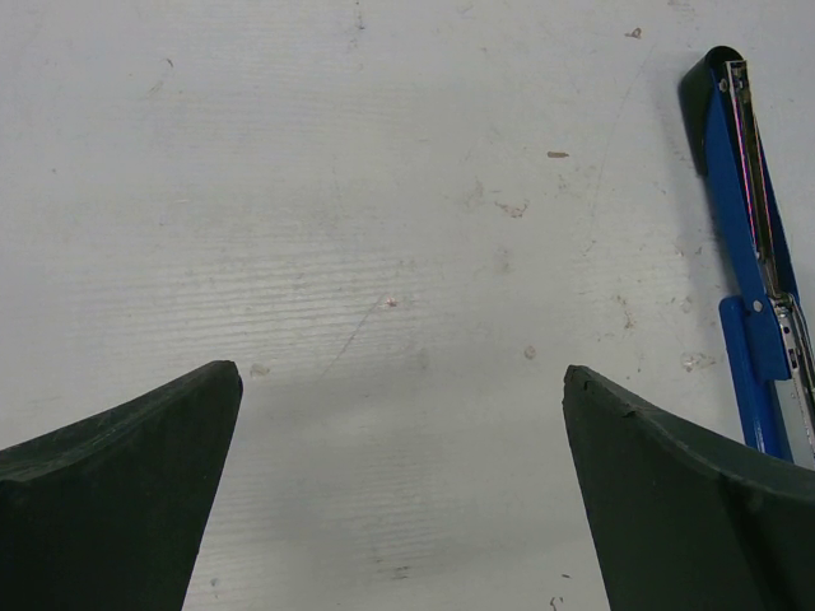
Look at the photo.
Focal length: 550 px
how far forward must the claw go to be level with the blue stapler seen at (768,346)
9.3 cm
Should the end effector go left or right so it's aligned with the blue stapler seen at (768,346)?
right
